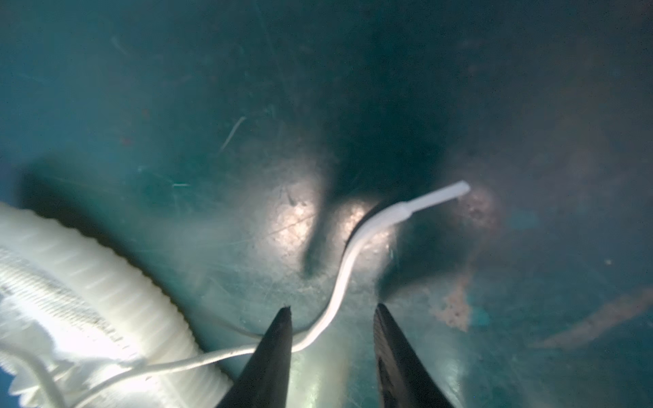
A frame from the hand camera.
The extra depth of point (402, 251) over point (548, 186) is 21 millimetres.
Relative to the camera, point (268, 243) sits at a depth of 95 millimetres.
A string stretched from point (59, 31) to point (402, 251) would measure 126 millimetres.
